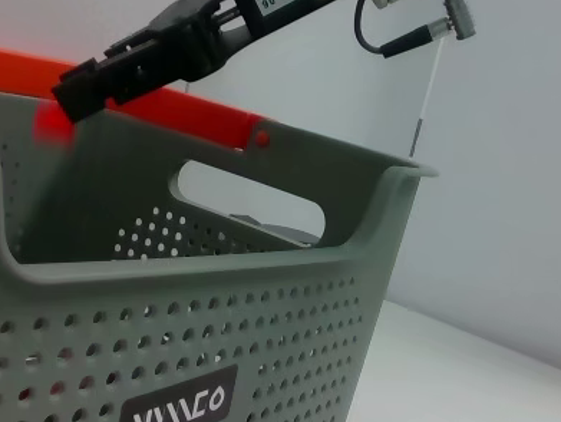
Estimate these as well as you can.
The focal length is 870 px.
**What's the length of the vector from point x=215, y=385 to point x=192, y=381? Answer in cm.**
Somewhere around 1.5 cm.

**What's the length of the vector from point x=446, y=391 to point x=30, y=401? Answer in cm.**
Somewhere around 52.6 cm.

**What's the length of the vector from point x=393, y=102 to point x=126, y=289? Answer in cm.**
Somewhere around 65.3 cm.

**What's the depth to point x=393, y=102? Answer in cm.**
Point x=393, y=102 sits about 87.9 cm away.

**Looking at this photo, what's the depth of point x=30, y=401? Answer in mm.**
Estimated at 248 mm.

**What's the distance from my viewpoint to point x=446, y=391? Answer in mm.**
It's about 721 mm away.

